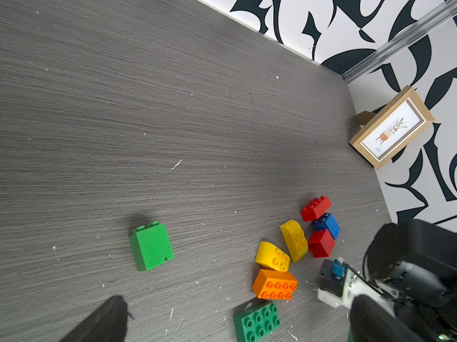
Tell the distance of the fingers tips to the orange brick @ (274,283). Report lengths in centimeters. Roughly is fine.
27 cm
What's the fingertip-to-target distance if the target is the red cube @ (320,242)? Report lengths in centimeters. Roughly is fine.
36 cm
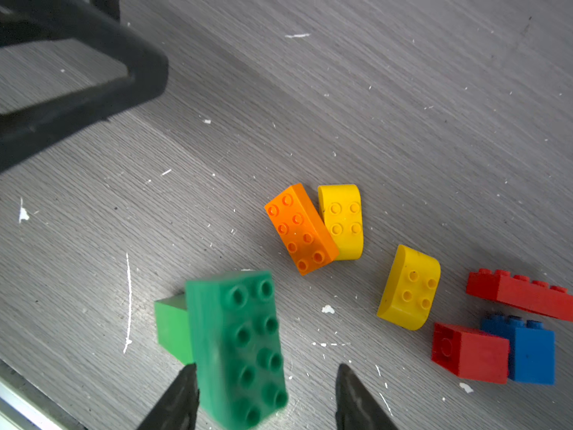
Tell the distance of the fingers tips to the blue brick @ (531,362). Report lengths in centimeters. Roughly is fine.
23 cm
What's the fingertip-to-target distance if the target is the orange brick @ (313,251)? Report lengths in centimeters. Roughly is fine.
12 cm
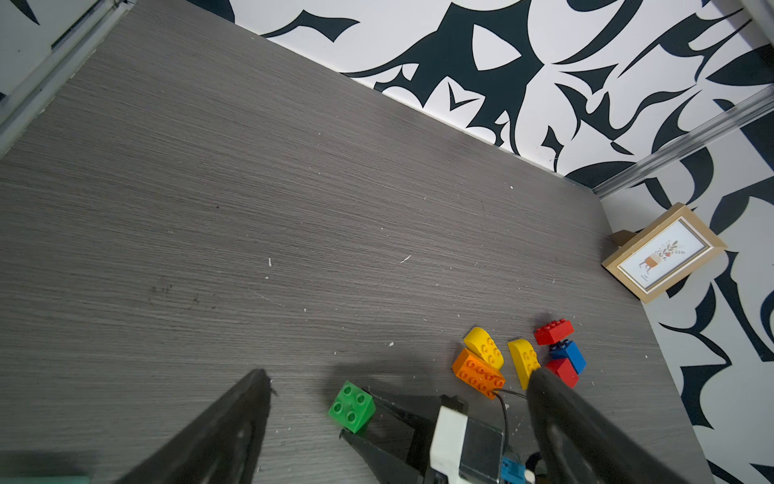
Tell the distance of the fingers tips to the yellow brick @ (479,343). Report lengths in centimeters. Roughly is fine.
33 cm
What's the fingertip-to-target distance if the target is the green brick @ (353,407)? Report lengths in centimeters. Roughly is fine.
20 cm
